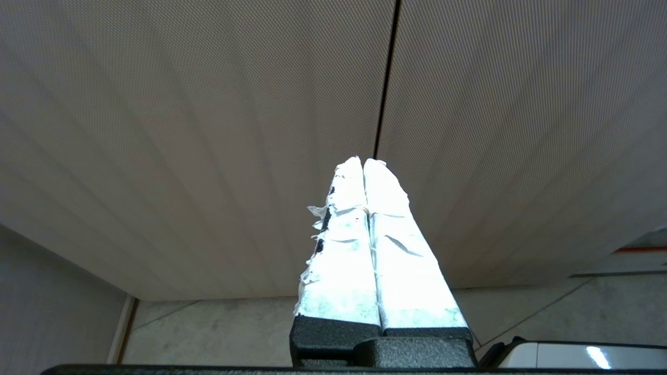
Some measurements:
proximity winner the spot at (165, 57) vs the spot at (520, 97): the spot at (165, 57)
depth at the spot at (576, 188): 14.3 inches
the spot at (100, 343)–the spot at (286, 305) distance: 13.1 inches
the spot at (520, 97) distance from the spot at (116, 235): 17.8 inches
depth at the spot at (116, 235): 16.2 inches
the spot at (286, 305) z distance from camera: 27.3 inches
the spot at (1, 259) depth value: 16.8 inches
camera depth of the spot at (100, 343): 23.5 inches
